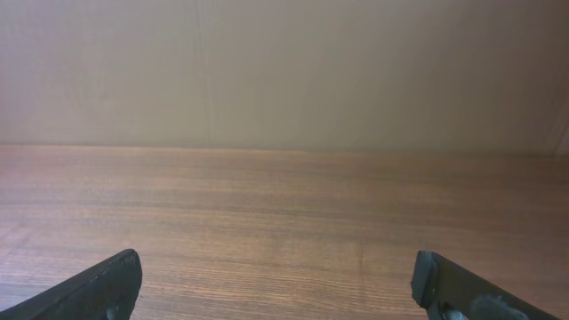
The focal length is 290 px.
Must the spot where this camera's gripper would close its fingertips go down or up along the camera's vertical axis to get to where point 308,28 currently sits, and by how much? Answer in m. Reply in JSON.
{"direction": "up", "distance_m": 0.282}

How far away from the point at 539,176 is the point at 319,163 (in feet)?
1.303

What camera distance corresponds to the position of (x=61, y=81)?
632 mm

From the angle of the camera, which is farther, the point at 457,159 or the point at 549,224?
the point at 457,159

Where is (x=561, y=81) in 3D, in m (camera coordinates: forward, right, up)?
(0.536, 0.524, 0.146)

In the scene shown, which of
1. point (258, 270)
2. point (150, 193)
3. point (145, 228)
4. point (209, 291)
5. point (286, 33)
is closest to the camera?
point (209, 291)

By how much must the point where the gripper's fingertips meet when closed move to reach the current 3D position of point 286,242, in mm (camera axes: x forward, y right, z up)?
(281, 7, -73)

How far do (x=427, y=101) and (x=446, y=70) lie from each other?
0.066m

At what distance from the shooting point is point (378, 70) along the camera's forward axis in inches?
22.14

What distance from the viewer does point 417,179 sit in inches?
20.31

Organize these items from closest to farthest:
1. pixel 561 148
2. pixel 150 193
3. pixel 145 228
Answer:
1. pixel 145 228
2. pixel 150 193
3. pixel 561 148

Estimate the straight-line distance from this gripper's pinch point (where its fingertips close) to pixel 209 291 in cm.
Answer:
25.1

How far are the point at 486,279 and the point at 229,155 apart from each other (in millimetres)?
480

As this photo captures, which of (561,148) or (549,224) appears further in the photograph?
(561,148)

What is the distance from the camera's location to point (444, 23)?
0.516 meters

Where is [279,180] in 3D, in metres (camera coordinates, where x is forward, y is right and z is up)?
(0.521, -0.003, -0.037)

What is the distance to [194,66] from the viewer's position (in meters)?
0.592

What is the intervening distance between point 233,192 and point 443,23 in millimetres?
481

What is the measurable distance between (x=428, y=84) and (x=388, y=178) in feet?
0.689

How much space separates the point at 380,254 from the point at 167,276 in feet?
0.835

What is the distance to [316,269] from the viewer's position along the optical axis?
33.3 centimetres

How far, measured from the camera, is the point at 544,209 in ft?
1.403

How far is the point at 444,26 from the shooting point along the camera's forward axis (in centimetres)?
51.7

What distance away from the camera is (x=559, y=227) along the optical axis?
0.392 metres

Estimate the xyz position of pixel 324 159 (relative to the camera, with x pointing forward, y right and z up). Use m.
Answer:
(0.594, 0.089, -0.001)

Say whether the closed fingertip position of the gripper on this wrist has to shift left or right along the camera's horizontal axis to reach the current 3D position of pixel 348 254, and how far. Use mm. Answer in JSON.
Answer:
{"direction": "right", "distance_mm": 83}

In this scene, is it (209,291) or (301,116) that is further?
(301,116)
